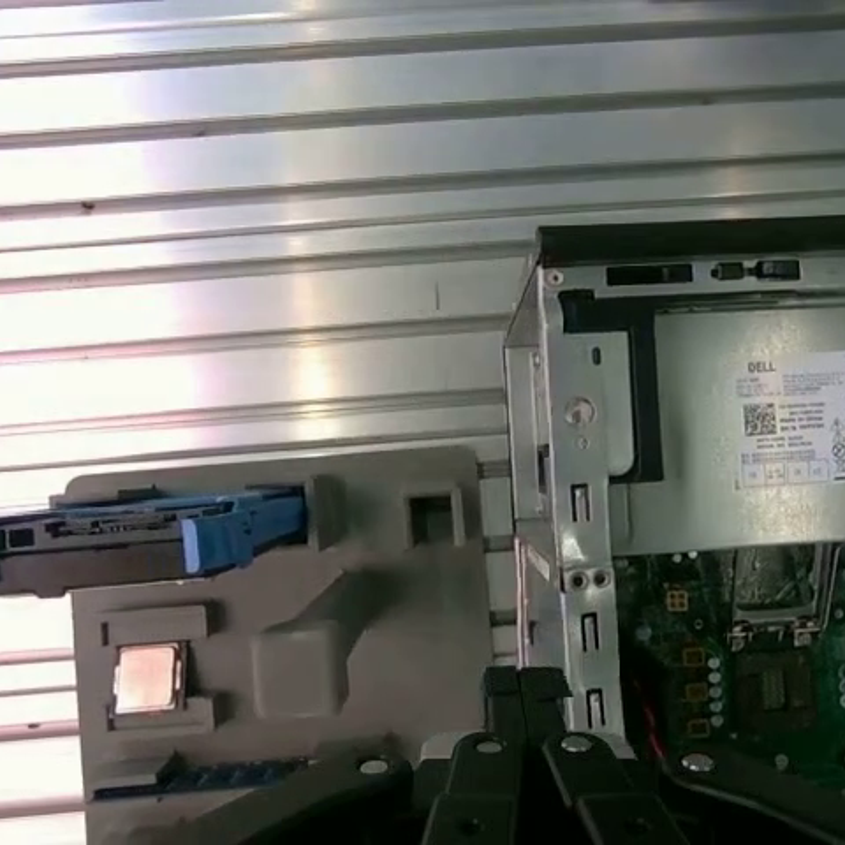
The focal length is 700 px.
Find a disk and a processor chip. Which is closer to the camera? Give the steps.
Disk: at (129, 530), depth ≈ 22.0 cm
Processor chip: at (146, 676), depth ≈ 35.3 cm
Comparison: 22.0 < 35.3
Closer: disk
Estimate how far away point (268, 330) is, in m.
0.379
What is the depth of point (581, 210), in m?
0.386
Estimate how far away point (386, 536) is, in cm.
36.9
